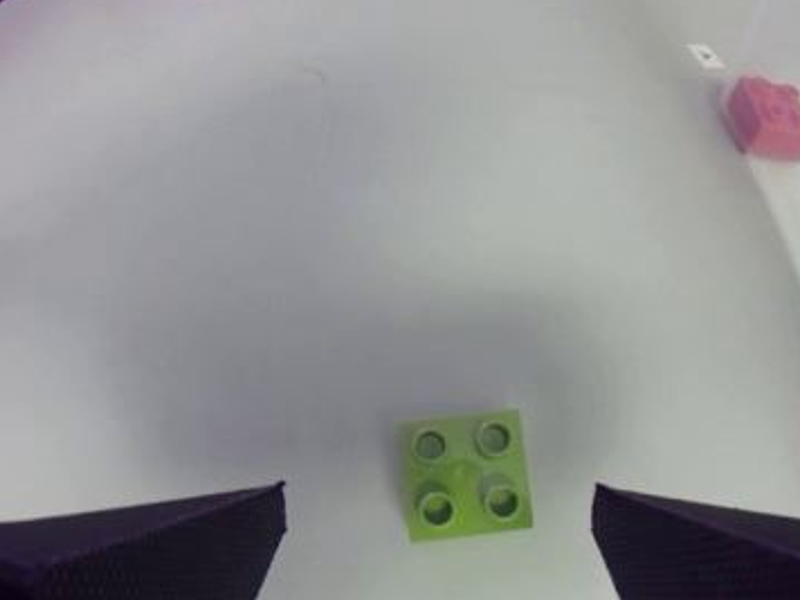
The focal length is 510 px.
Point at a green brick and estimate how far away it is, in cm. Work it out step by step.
Position in the image: (461, 450)
Opposite edges: (402, 483), (527, 467)
Size in pixels = √((527 − 402)² + (483 − 467)²) = 126 px
True size ≈ 3.2 cm
Depth = focal length × true size ÷ size in pixels = 510 × 3.2 ÷ 126 = 13.0 cm
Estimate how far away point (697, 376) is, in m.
0.15
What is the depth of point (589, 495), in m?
0.14
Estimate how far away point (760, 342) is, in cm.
15.8
